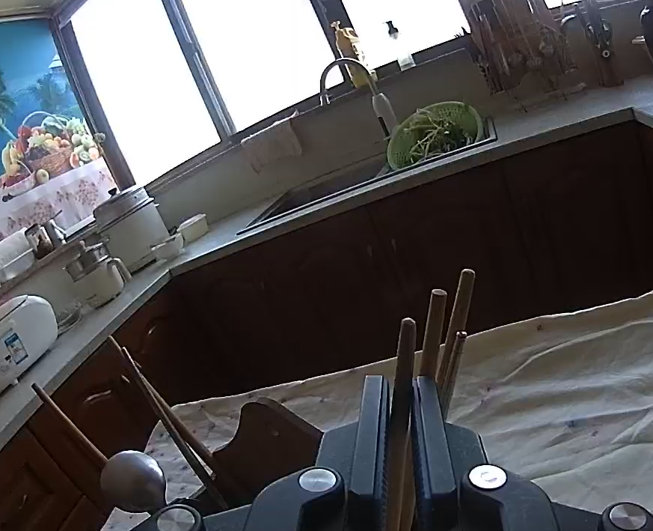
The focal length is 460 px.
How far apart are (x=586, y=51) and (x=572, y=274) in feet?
2.309

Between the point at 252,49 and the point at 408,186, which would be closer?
the point at 408,186

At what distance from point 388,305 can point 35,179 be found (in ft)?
5.362

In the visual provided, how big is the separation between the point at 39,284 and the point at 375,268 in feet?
4.150

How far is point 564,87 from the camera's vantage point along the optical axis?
1.204 meters

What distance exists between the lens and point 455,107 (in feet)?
4.157

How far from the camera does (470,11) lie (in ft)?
4.011

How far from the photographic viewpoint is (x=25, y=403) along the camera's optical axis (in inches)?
34.93

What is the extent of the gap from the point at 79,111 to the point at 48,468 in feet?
5.974

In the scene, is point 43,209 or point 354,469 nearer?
point 354,469

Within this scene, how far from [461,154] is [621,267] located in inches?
20.35

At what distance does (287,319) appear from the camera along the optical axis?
1388 millimetres

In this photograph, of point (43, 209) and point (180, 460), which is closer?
point (180, 460)

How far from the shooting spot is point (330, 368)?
1.426m

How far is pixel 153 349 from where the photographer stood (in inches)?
51.35

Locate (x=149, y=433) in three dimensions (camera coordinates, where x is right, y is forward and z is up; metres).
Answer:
(-0.517, 1.184, -0.467)

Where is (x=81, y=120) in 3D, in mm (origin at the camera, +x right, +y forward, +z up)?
(-1287, 2061, 731)

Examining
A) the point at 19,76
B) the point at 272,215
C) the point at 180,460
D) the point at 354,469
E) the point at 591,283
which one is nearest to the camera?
the point at 354,469

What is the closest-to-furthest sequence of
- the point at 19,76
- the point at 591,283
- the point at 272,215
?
the point at 591,283 → the point at 272,215 → the point at 19,76

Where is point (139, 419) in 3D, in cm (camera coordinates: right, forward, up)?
(-53.7, 117.2, -42.4)

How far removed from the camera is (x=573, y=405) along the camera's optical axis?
318 mm

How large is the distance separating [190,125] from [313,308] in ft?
3.971

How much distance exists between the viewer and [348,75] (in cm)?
155.3
